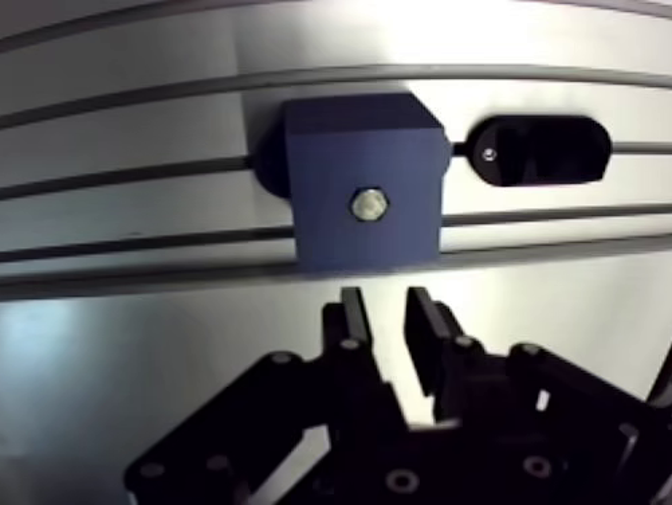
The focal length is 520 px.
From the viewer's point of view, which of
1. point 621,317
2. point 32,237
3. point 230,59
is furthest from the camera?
point 621,317

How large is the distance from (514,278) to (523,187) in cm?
6.7

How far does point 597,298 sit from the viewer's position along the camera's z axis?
0.37 metres

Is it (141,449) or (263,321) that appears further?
(141,449)

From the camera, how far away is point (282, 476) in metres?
0.45

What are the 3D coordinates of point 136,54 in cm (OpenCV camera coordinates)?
(-11.2, -11.4, 26.3)

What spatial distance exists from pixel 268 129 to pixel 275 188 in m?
0.04

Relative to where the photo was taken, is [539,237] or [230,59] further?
[539,237]

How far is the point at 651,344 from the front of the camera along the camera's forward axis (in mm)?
403

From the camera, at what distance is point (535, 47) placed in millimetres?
279

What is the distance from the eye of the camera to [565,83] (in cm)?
29.2

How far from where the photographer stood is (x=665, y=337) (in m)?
0.40

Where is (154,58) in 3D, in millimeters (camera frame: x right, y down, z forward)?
(-101, -111, 266)

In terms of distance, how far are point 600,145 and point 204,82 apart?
0.24 m

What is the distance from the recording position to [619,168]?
12.81 inches

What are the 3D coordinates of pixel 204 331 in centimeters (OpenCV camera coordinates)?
(-9.2, 5.6, 35.3)

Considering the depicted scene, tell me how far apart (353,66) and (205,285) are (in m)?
0.17

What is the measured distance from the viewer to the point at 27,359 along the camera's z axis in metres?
0.36

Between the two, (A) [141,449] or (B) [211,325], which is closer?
(B) [211,325]

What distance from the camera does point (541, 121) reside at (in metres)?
0.30

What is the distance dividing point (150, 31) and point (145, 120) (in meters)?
0.05

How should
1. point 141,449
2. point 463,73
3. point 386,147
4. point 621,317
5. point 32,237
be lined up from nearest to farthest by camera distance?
1. point 386,147
2. point 463,73
3. point 32,237
4. point 621,317
5. point 141,449

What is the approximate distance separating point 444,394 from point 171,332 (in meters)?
0.27
